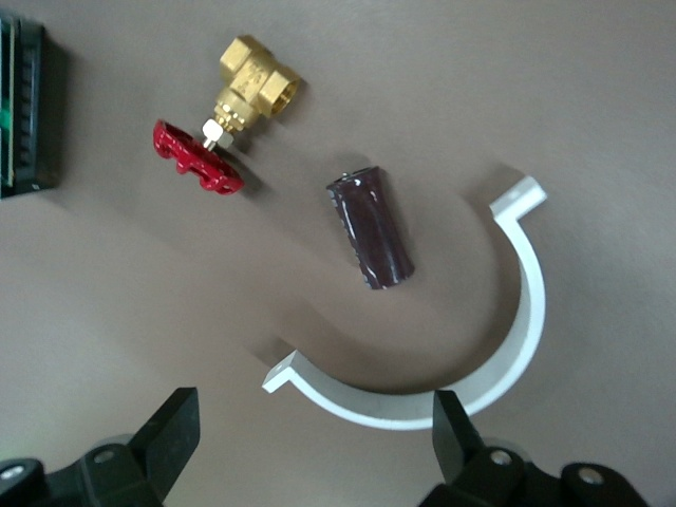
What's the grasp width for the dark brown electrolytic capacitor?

25 mm

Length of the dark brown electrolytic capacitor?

63 mm

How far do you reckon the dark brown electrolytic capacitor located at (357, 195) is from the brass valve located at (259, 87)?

72 mm

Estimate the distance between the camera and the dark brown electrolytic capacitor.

215 mm

